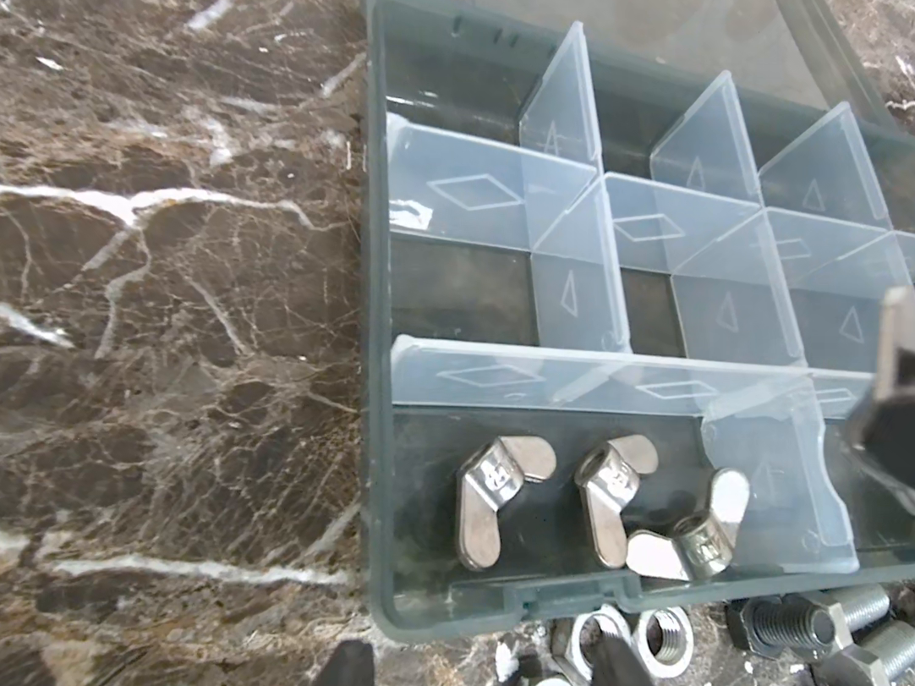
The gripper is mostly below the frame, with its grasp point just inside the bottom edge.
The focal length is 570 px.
Along the tool axis, the grey organizer box at (613, 283) sits beyond the tool tip by 11.1 centimeters.
The planar move that aligns the end effector with the grey organizer box at (613, 283) is 4.4 centimeters to the right and 2.3 centimeters up.
